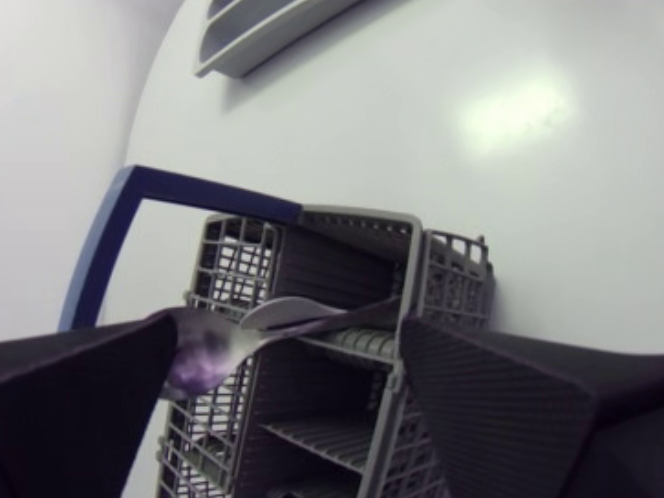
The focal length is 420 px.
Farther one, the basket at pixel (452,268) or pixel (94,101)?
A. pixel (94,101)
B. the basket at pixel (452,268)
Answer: A
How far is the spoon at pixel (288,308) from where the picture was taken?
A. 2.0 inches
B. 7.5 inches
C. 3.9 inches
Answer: B
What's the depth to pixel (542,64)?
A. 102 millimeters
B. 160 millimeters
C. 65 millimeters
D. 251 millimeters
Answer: D
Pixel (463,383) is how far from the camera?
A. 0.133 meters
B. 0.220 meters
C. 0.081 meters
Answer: C
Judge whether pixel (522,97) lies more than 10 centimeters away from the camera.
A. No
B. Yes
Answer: B
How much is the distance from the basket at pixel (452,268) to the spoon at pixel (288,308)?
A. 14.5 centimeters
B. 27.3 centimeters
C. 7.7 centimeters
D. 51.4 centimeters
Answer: C
